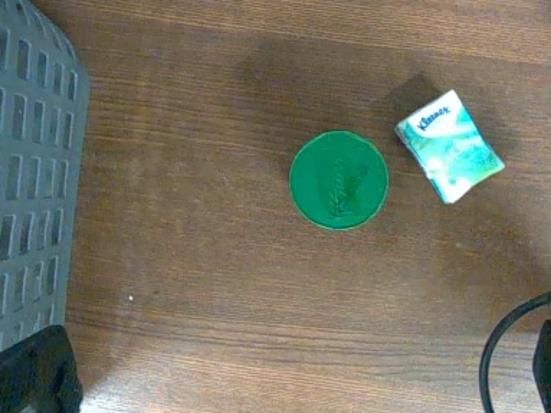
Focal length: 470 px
The along-axis distance from the fingertips to the green-lidded jar works out to twenty-one centimetres.
The TCP must translate sideways to align with the teal packet, by ten centimetres right.
Relative to the gripper, the green-lidded jar is on the right.
The approach depth from the fingertips to the teal packet is about twenty-seven centimetres.
